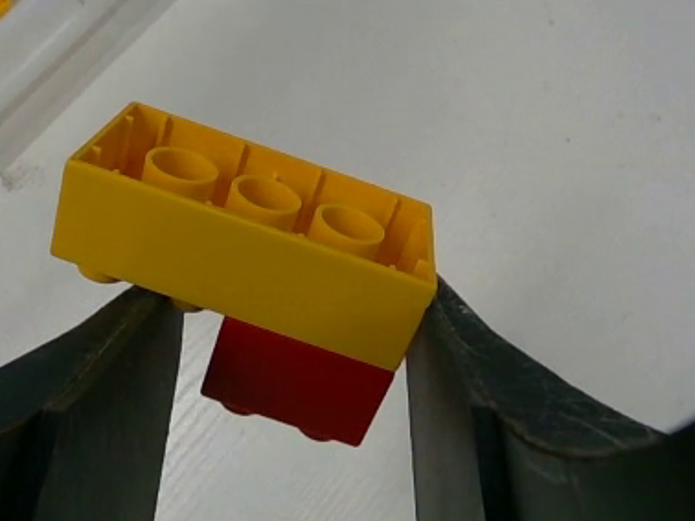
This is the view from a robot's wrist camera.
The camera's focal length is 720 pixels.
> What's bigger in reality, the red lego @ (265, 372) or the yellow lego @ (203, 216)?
the yellow lego
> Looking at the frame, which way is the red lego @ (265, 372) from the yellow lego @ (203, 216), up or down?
down
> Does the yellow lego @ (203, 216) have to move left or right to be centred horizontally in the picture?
right
